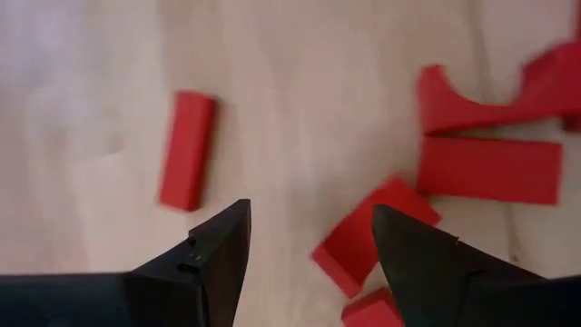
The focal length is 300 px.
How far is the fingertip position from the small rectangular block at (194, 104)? 11.6 centimetres.
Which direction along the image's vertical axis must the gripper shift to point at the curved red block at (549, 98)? Up.
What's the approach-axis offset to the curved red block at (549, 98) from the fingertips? 2.8 centimetres.
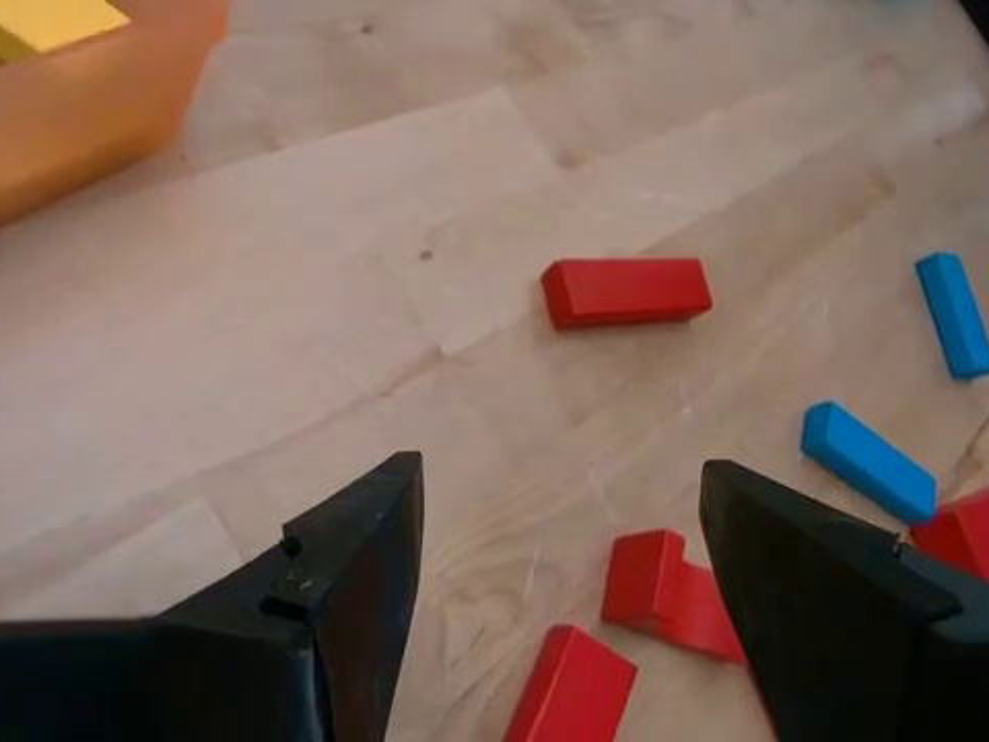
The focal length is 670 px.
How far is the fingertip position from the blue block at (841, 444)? 24.6 centimetres.
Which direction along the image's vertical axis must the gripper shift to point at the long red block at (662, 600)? Down.
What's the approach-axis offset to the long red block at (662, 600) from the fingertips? 8.9 centimetres.
